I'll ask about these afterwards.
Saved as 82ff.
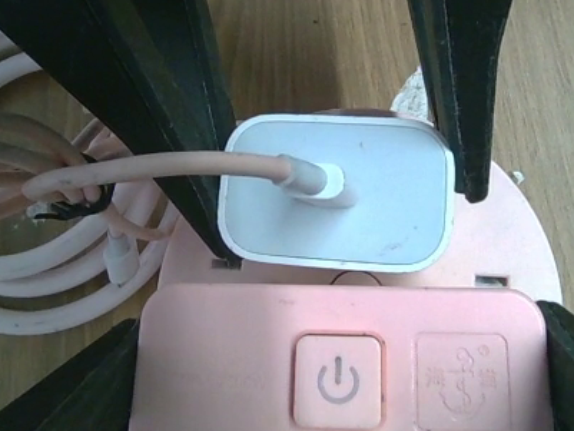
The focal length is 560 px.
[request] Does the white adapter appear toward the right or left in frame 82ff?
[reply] right
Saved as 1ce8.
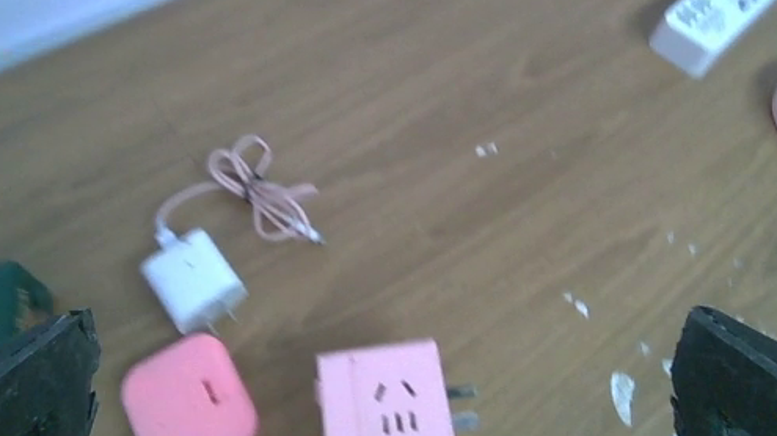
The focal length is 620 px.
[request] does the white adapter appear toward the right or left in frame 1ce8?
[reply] left
